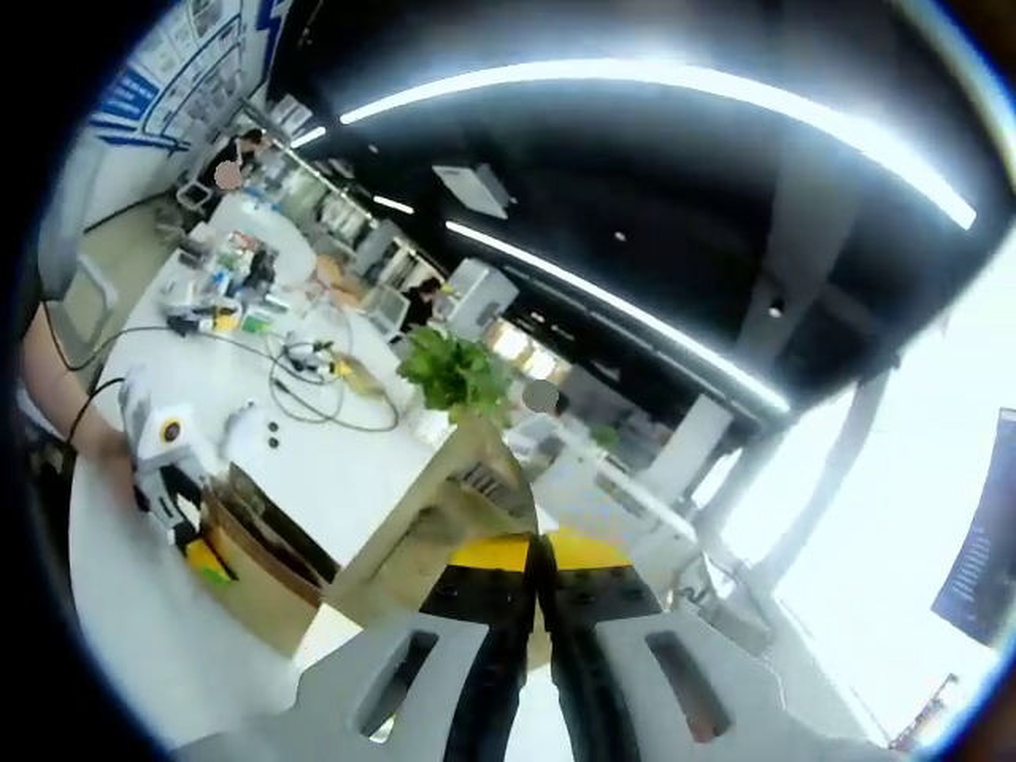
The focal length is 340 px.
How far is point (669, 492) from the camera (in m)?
4.710
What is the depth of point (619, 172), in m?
2.320
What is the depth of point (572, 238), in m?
3.736
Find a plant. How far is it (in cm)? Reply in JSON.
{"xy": [456, 373], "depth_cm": 87.5}
